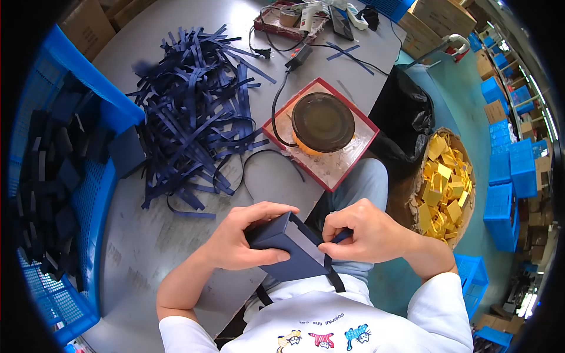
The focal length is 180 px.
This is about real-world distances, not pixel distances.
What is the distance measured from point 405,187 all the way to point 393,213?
0.489ft

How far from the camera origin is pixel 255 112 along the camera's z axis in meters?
0.372

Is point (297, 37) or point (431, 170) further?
point (431, 170)

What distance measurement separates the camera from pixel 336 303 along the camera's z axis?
9.95 inches

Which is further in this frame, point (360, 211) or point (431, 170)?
point (431, 170)

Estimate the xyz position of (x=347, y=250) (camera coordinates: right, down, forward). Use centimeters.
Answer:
(6.7, 8.2, 19.6)

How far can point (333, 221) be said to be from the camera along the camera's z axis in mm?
207

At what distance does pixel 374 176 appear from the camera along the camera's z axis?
1.503 feet

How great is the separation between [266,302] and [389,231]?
0.318 m

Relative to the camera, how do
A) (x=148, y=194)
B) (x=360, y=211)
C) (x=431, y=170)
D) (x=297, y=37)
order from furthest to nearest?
(x=431, y=170)
(x=297, y=37)
(x=148, y=194)
(x=360, y=211)

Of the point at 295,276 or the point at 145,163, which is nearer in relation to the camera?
the point at 295,276

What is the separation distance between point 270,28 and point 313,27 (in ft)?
0.504

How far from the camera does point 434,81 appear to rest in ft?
3.983

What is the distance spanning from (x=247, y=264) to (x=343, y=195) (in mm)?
391

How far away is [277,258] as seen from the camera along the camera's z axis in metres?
0.191

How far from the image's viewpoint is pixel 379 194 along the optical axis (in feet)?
1.483

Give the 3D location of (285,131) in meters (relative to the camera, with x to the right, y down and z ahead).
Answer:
(-0.009, -0.102, 0.373)

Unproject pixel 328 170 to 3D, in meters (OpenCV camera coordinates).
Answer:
(0.079, -0.019, 0.375)

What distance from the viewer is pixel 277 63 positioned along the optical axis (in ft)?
1.304

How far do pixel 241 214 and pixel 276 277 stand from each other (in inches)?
4.50

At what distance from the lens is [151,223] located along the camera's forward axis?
0.308 m

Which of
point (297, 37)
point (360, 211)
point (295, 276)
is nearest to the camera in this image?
point (360, 211)

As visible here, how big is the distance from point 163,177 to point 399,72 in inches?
42.56
